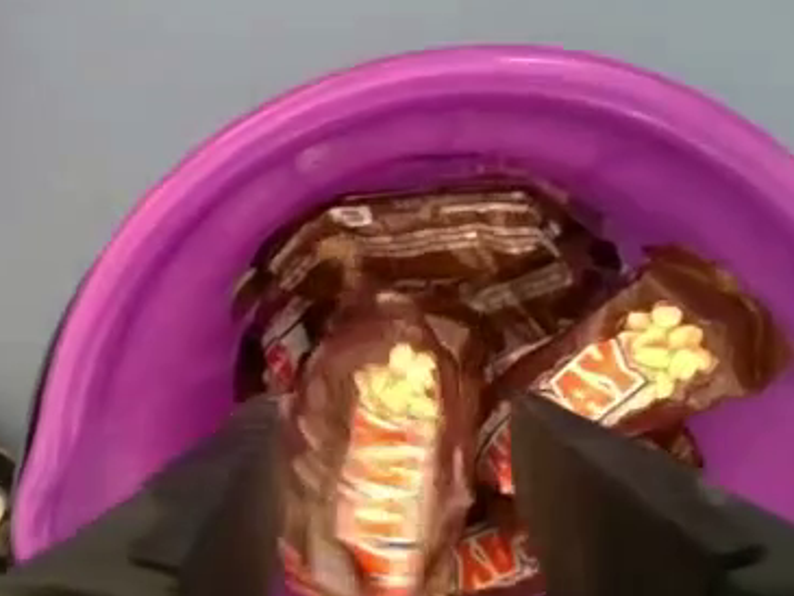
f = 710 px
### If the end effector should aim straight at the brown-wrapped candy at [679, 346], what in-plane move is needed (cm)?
right 5.9 cm, then up 0.1 cm

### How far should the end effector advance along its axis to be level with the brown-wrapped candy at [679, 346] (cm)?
3.1 cm

